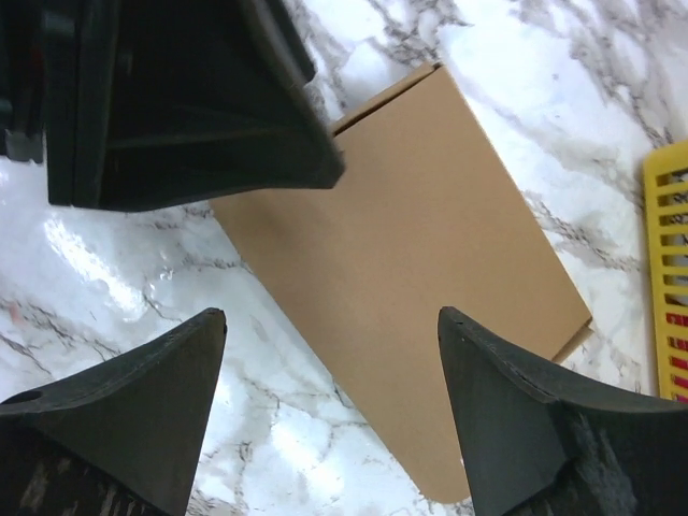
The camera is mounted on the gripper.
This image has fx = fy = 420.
Measured from the camera, the paper box at (430, 247) is 0.241 m away.
Between the spot at pixel (562, 496) and the spot at pixel (452, 141), the one that lies farther from the camera is the spot at pixel (452, 141).
The distance from the camera to the spot at pixel (448, 472) is 0.245 m.
The estimated depth of the spot at pixel (224, 32) from the camera is 0.092 m.
In the comparison between the spot at pixel (629, 195) and the spot at pixel (89, 152), the closer to the camera is the spot at pixel (89, 152).
